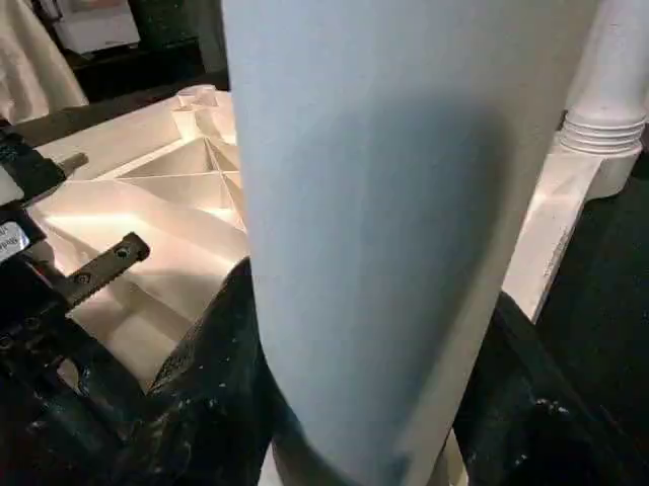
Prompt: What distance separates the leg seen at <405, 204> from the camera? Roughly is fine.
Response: roughly 2 inches

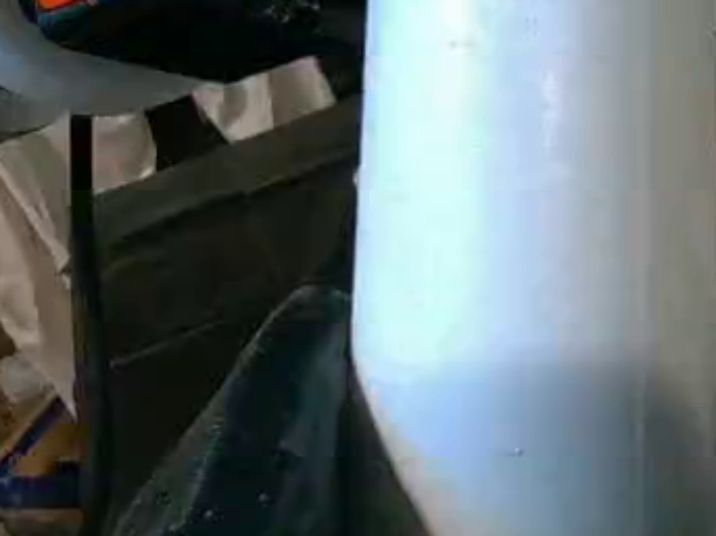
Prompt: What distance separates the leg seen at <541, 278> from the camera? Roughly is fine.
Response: roughly 3 inches

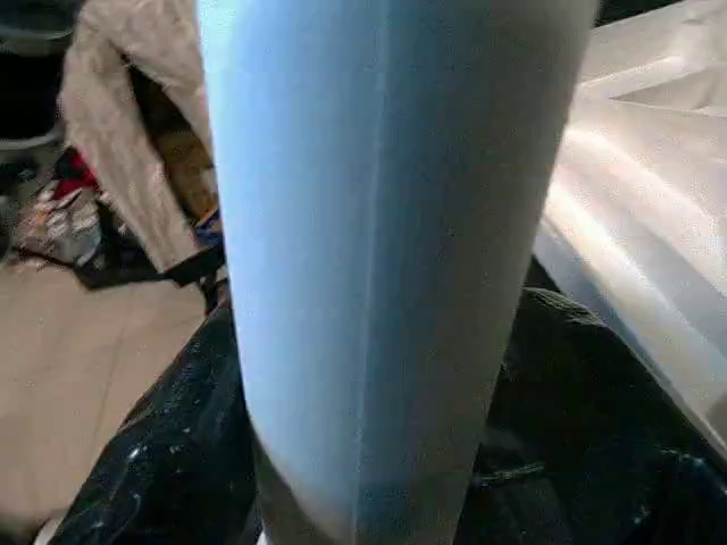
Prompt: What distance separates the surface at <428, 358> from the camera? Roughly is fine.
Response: roughly 2 inches

